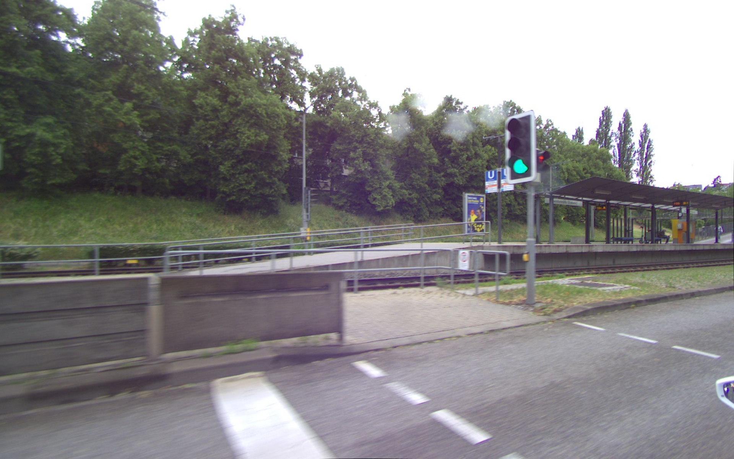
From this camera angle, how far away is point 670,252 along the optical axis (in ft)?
79.3

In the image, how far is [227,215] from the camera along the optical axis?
29.4 metres

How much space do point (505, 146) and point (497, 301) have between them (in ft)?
9.86

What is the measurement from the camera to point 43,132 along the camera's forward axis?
70.1 feet

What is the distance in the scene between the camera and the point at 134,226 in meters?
23.9

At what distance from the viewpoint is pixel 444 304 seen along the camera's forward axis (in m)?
7.18

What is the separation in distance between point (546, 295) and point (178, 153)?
88.2 feet

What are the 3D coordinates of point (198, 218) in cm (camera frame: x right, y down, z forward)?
(-1233, -98, 2718)

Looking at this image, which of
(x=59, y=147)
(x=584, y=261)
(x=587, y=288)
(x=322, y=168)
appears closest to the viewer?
(x=587, y=288)

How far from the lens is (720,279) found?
450 inches

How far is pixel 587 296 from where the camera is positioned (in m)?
7.94

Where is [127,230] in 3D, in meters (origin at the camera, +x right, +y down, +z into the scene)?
(-14.91, -0.13, 23.19)

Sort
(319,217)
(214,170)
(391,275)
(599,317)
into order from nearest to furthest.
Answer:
(599,317) < (391,275) < (214,170) < (319,217)

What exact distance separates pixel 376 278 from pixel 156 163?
21.8m

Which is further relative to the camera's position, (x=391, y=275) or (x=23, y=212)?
(x=23, y=212)

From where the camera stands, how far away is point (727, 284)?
10677 mm

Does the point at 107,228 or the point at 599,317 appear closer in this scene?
the point at 599,317

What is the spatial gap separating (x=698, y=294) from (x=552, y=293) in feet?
14.9

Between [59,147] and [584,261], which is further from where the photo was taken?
[59,147]

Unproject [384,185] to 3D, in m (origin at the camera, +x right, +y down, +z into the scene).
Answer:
(1.42, -4.30, 36.34)

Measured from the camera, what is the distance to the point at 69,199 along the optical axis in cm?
2363

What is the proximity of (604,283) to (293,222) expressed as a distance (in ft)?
83.1

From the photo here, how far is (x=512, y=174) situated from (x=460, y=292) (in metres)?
2.61
